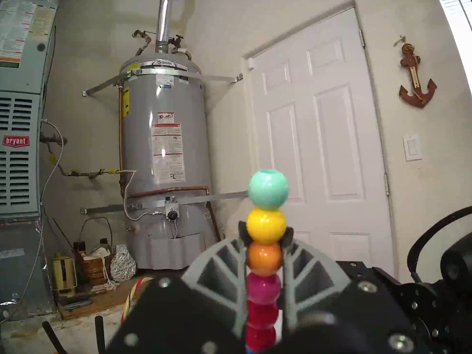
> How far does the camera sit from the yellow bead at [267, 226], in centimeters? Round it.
9
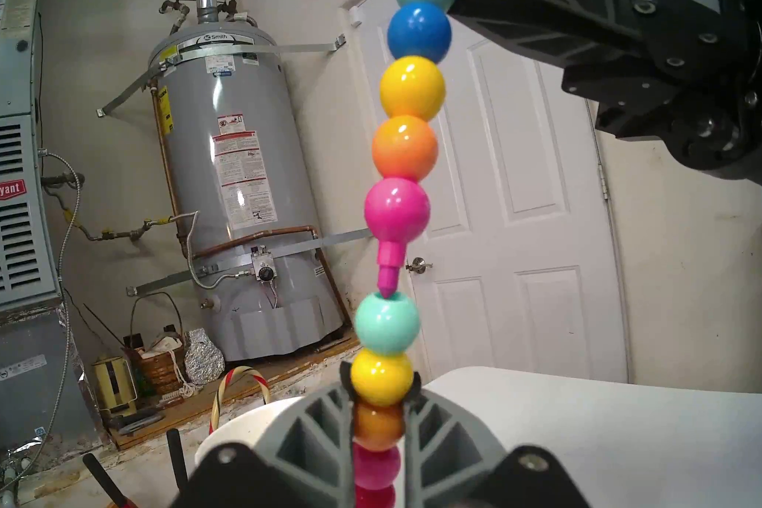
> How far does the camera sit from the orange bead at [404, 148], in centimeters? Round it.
9
